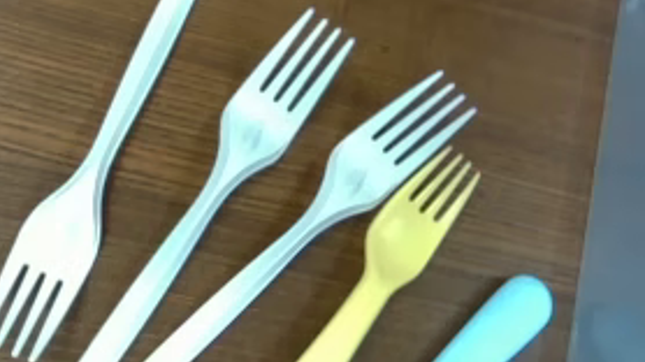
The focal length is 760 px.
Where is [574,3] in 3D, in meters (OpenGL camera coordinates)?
(0.100, 0.072, -0.342)

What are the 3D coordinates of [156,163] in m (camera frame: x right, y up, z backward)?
(-0.059, 0.006, -0.263)

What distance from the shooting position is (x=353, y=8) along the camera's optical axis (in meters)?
0.30

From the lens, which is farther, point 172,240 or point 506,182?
point 506,182

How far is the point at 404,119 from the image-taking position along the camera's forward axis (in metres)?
0.30

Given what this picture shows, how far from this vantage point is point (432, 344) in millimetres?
288

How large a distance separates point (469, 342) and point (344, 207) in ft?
0.22

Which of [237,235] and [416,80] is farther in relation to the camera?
[416,80]

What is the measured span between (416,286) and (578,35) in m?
0.13

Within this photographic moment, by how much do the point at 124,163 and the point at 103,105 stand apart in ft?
0.07

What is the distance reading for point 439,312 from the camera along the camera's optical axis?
29.1cm

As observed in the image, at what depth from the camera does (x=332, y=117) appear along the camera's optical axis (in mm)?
292

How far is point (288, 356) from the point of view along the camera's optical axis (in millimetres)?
266

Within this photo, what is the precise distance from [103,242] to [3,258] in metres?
0.03

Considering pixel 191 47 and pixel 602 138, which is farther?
pixel 602 138

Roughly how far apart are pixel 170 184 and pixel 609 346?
175 millimetres

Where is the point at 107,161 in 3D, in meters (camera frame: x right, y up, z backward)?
(-0.074, 0.007, -0.252)

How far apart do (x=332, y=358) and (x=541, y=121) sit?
13.2cm

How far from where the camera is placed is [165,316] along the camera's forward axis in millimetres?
253

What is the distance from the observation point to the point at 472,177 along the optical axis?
0.31 metres

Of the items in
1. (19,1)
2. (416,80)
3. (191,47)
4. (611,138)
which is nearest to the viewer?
(19,1)

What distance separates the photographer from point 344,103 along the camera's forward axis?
0.966 feet

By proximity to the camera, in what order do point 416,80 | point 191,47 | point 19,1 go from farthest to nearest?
1. point 416,80
2. point 191,47
3. point 19,1
